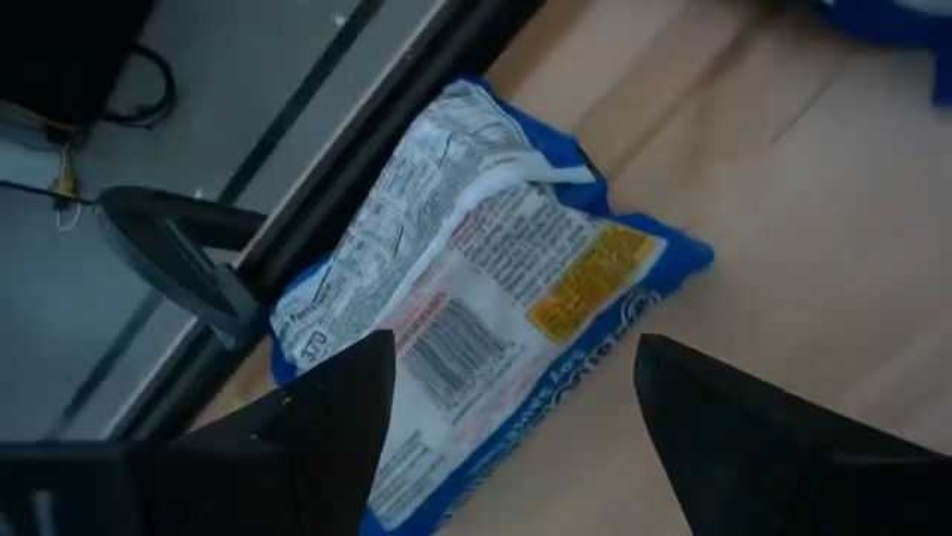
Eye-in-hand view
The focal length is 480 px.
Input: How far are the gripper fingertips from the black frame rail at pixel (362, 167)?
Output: 10.2 centimeters
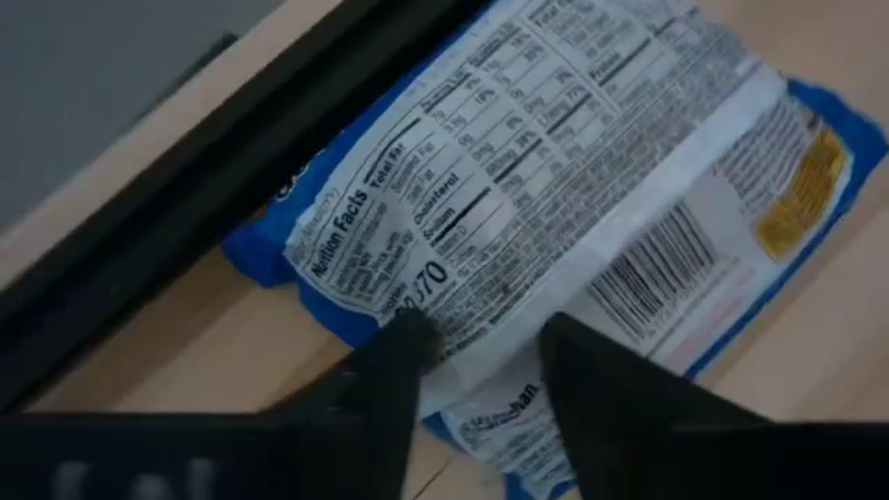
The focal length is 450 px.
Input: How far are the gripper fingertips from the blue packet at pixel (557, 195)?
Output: 3.9 centimeters
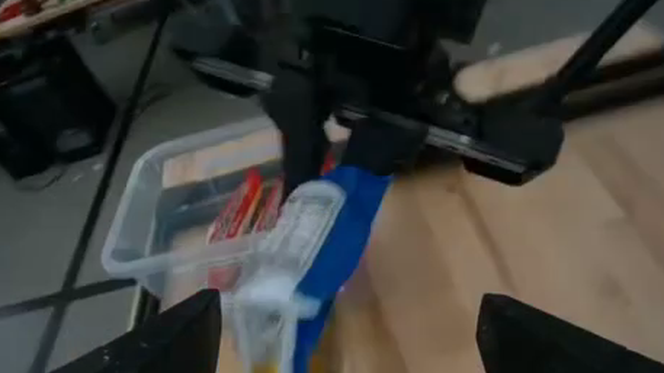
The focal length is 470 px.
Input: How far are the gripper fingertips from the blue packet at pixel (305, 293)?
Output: 8.0 centimeters
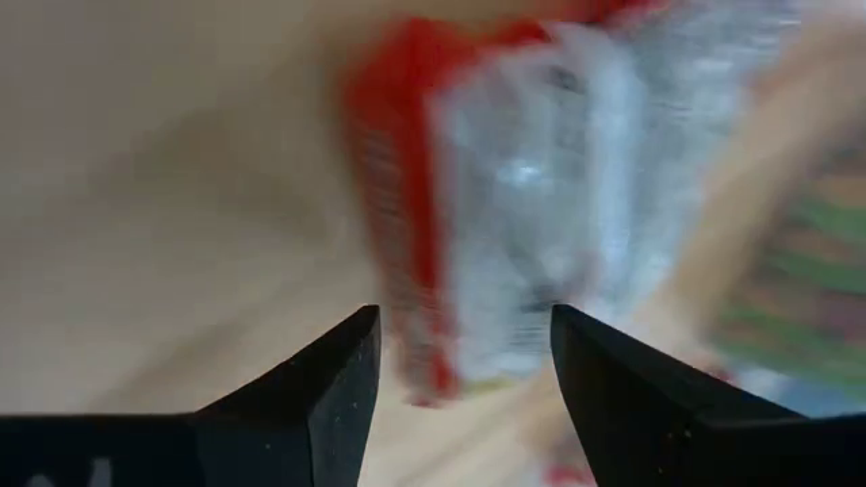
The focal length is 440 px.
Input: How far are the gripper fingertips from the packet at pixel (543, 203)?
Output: 3.5 centimeters
